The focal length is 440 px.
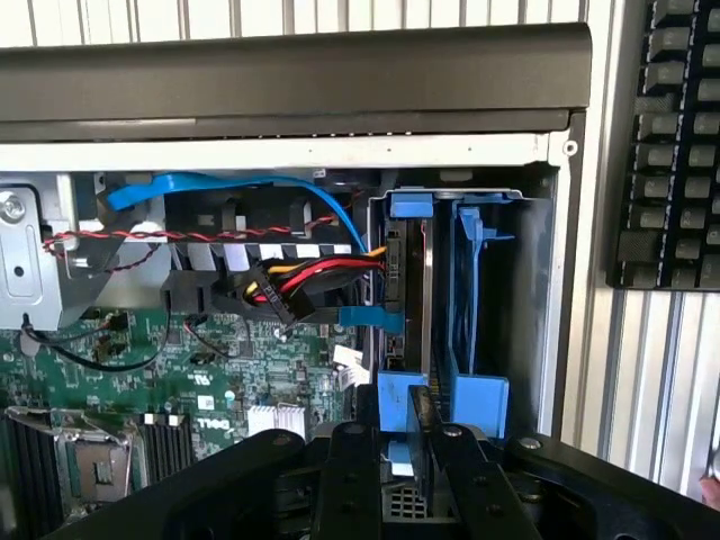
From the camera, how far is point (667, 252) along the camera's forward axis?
0.288m

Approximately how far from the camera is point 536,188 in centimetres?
16.9

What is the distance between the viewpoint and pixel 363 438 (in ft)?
0.328

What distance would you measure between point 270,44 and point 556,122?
10.4 centimetres

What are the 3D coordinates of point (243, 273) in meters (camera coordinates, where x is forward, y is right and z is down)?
(0.250, -0.066, -0.001)

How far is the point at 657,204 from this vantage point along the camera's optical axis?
0.283 m

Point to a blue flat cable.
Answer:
[226,186]

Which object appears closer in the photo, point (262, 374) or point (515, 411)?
point (515, 411)

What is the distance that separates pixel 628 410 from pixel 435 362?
21.9 centimetres

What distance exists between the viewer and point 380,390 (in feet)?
0.618

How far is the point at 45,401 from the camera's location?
373 mm

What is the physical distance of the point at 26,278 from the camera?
0.855 ft

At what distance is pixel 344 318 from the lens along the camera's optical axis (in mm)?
189

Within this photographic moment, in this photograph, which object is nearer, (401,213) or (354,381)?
(401,213)

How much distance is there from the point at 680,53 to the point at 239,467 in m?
0.327

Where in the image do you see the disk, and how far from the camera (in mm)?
(395,399), 188 mm

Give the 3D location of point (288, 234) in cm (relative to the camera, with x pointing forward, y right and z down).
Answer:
(23.6, -3.8, -2.1)

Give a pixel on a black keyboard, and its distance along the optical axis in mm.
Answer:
[675,135], 271 mm

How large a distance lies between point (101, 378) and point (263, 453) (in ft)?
1.096

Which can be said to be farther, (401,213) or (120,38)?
(120,38)
